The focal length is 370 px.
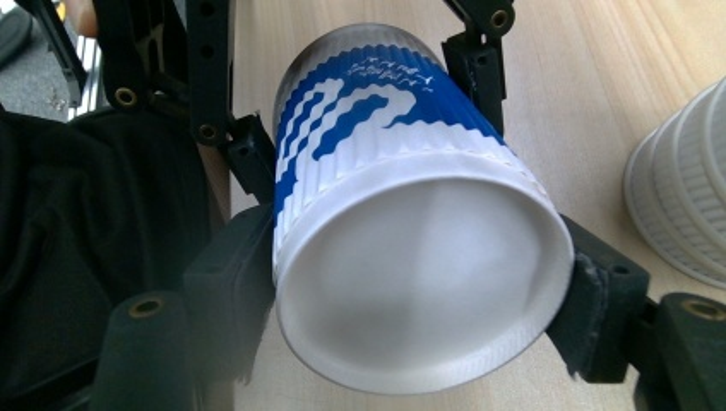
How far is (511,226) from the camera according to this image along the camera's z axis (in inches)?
2.62

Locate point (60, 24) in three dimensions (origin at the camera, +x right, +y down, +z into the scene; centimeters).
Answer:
(-70.5, -42.6, 86.5)

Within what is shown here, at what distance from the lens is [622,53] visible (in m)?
0.181

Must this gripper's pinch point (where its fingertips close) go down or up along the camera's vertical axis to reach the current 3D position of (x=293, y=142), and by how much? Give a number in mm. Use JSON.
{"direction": "up", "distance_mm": 22}

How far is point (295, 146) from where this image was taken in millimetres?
77

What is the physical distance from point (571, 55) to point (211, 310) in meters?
0.201

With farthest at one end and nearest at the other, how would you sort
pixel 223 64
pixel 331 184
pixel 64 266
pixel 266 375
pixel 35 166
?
pixel 35 166, pixel 64 266, pixel 266 375, pixel 223 64, pixel 331 184

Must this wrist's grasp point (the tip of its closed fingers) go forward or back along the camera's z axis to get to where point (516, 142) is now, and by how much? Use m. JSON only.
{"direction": "forward", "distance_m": 0.064}

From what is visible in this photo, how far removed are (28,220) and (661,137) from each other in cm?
33.0

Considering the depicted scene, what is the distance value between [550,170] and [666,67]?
0.077 metres

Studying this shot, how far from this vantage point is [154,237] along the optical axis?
23.8 centimetres

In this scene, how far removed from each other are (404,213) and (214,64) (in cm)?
6.8

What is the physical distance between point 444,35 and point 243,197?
13.6cm

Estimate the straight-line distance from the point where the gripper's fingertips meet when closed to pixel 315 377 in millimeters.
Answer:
85

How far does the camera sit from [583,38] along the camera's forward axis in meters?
0.186

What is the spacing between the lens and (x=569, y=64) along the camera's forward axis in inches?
7.22

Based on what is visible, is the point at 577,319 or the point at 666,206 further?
the point at 666,206

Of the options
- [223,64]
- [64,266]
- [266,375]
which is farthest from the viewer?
[64,266]

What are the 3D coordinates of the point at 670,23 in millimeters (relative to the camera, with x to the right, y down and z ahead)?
(152, -90, 182)

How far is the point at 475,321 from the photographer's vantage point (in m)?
0.077

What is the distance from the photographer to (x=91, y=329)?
20.9 cm

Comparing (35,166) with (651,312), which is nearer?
(651,312)

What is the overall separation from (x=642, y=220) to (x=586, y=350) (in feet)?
0.357

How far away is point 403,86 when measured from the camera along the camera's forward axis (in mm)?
76

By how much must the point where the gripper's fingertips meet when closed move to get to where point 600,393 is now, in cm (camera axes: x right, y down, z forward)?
(8.2, 6.3, 2.8)

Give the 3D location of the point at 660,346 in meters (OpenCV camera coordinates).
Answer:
(0.049, 0.023, 0.060)

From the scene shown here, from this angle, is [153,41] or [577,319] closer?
[577,319]
